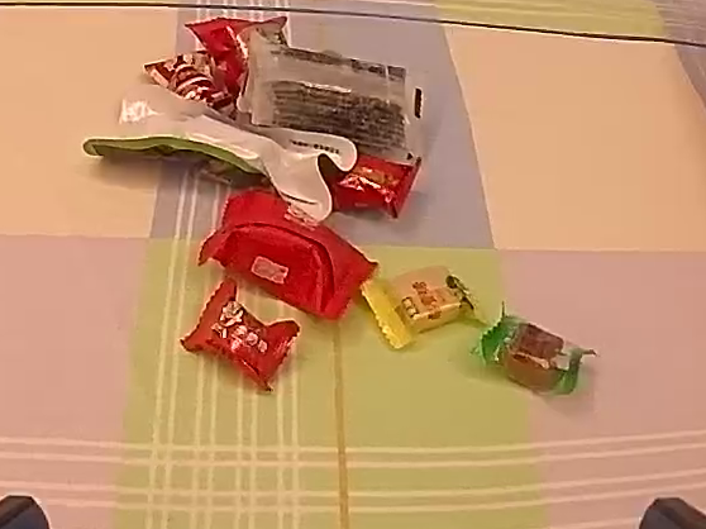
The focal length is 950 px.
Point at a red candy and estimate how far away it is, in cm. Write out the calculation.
Location: (227, 330)
Endpoints: (203, 311), (287, 355)
Size in the image = √((287 − 203)² + (355 − 311)²) = 95 px
Physical size ≈ 3.7 cm
Depth = focal length × physical size ÷ size in the image = 950 × 3.7 ÷ 95 = 37.0 cm
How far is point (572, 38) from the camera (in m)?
0.537
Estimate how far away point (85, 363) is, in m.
0.346
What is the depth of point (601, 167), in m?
0.462
